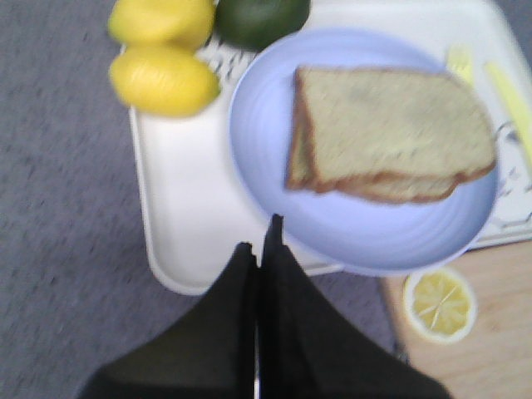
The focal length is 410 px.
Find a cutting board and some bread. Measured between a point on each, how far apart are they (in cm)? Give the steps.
Cutting board: pixel (486, 366), depth: about 30.5 cm
Bread: pixel (376, 126), depth: about 29.8 cm
Offset in the image plane: about 19.6 cm
Depth offset = 30.5 - 29.8 = 0.7 cm
Straight-line distance = sqrt(offset in the image plane^2 + depth offset^2) = sqrt(19.6^2 + 0.7^2) = 19.6 cm
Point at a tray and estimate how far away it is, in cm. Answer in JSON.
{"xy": [198, 209], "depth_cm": 32.0}
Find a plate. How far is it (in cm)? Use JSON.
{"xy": [376, 238], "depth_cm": 32.0}
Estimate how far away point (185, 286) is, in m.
0.30
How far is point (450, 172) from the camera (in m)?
0.28
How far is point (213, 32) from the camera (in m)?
0.36
